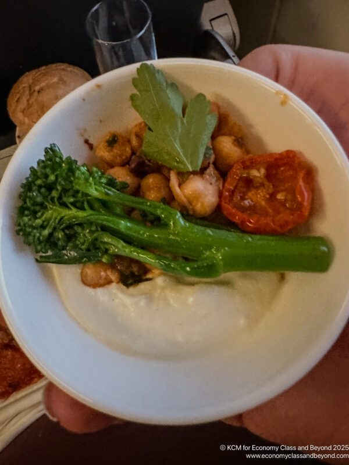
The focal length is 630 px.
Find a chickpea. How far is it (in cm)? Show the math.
Position in the image: (200, 195)
Edges: (191, 175), (210, 214)
Size in pixels = sqrt((210 - 191)**2 + (214 - 175)**2) = 43 px
Real size ~ 1.3 cm
Distance from the camera = focal length * real size / size in pixels = 630 * 1.3 / 43 = 19.0 cm
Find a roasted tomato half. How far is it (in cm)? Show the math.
Position in the image: (268, 193)
Edges: (221, 209), (312, 176)
Size in pixels = sqrt((312 - 221)**2 + (209 - 176)**2) = 97 px
Real size ~ 2.9 cm
Distance from the camera = focal length * real size / size in pixels = 630 * 2.9 / 97 = 18.8 cm
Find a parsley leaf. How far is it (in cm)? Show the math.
Position in the image: (170, 121)
Edges: (141, 65), (198, 168)
Size in pixels = sqrt((198 - 141)**2 + (168 - 65)**2) = 118 px
Real size ~ 3.6 cm
Distance from the camera = focal length * real size / size in pixels = 630 * 3.6 / 118 = 19.2 cm
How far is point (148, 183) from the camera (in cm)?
19.8
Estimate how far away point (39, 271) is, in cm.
19.3
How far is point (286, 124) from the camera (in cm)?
19.3
